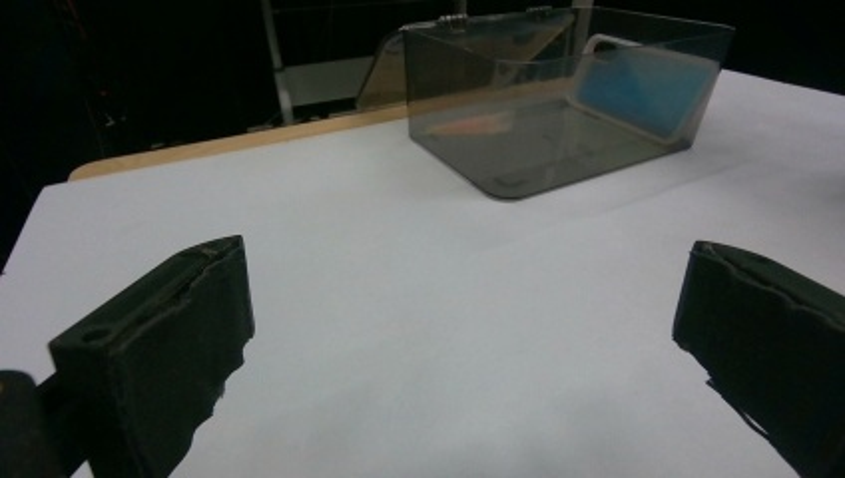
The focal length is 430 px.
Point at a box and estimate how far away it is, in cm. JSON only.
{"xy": [559, 94], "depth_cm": 28.5}
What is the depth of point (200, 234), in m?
0.295
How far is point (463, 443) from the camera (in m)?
0.170
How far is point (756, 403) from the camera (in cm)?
7.4
